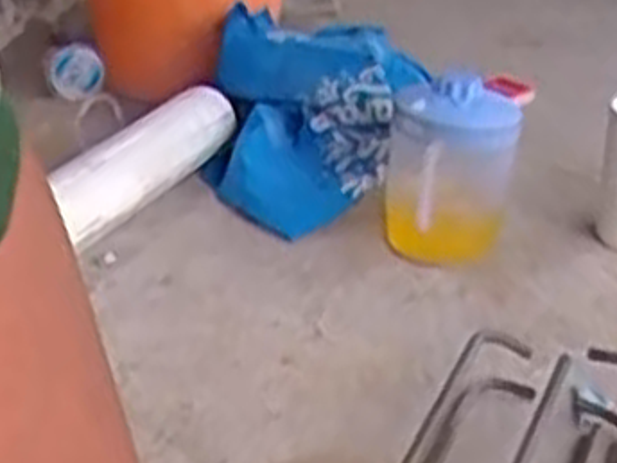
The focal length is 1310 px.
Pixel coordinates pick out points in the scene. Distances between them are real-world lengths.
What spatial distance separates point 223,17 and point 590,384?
0.802 metres

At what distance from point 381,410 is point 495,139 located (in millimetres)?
403

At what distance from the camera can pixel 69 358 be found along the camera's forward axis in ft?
0.946

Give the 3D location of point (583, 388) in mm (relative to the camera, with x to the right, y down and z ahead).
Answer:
(229, 131, 1089)

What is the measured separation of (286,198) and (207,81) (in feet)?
0.956

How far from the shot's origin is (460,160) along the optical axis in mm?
1337

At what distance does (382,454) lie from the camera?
1.005m

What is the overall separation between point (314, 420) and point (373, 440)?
0.054 meters

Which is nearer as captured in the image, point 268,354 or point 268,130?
point 268,354

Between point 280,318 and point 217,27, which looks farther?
point 217,27

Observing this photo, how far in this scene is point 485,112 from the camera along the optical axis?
1.378 m

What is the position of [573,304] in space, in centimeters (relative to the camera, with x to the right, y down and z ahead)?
(27.0, 7.4, 133.6)

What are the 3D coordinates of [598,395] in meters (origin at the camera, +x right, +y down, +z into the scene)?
(0.239, 0.135, 1.078)

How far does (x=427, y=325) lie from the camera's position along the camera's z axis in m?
1.216

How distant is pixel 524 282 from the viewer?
132.7 cm

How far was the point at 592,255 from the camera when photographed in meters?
1.460

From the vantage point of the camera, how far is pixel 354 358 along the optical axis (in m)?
1.161

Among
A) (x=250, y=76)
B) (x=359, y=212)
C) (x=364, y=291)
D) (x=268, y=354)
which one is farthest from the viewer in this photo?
(x=250, y=76)

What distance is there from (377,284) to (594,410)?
1.043ft

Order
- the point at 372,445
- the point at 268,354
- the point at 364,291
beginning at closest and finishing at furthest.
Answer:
the point at 372,445
the point at 268,354
the point at 364,291

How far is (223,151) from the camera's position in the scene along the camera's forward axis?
1.527 metres

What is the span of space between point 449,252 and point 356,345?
199mm

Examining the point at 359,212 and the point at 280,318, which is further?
the point at 359,212
